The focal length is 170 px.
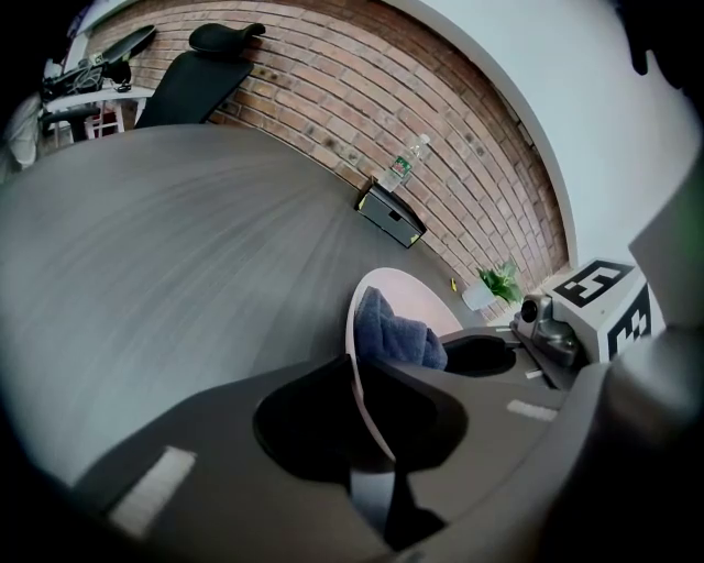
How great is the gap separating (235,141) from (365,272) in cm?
44.8

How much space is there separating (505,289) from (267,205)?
66.7 centimetres

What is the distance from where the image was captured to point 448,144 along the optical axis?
462 millimetres

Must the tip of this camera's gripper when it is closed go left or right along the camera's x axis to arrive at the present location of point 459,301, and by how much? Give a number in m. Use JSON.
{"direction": "right", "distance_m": 0.337}

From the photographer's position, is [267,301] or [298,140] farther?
[298,140]

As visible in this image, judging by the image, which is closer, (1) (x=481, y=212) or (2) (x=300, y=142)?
(2) (x=300, y=142)

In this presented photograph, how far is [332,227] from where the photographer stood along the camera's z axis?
27.9 cm

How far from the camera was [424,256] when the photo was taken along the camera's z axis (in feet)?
1.81

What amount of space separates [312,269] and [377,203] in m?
0.31

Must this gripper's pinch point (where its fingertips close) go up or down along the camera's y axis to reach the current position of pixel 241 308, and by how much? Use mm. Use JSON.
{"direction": "up", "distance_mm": 31}

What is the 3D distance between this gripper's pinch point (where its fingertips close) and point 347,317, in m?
0.06

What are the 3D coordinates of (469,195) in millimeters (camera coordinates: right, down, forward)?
(479, -347, 567)

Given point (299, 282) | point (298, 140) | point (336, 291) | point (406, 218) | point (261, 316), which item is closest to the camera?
point (261, 316)

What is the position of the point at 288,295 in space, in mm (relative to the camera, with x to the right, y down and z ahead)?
(-59, 15, 143)

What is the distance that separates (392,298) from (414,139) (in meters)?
0.61

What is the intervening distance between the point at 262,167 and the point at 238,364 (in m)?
0.35

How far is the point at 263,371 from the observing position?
0.305 feet

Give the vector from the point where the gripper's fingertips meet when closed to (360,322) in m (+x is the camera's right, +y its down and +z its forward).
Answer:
(-0.003, -0.020, 0.011)

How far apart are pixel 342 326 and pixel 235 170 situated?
294mm

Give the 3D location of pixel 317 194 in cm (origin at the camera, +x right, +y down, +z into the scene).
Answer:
(-8.1, -18.6, 33.8)

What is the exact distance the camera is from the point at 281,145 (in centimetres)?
45.0

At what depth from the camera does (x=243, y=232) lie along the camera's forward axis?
0.500 feet

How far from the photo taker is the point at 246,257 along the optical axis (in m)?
0.14

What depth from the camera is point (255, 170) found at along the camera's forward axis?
0.807 feet

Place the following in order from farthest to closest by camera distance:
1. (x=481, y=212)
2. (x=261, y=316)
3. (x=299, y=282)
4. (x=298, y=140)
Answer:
(x=481, y=212)
(x=298, y=140)
(x=299, y=282)
(x=261, y=316)

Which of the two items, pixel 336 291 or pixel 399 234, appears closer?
pixel 336 291

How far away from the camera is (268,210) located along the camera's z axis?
0.20 metres
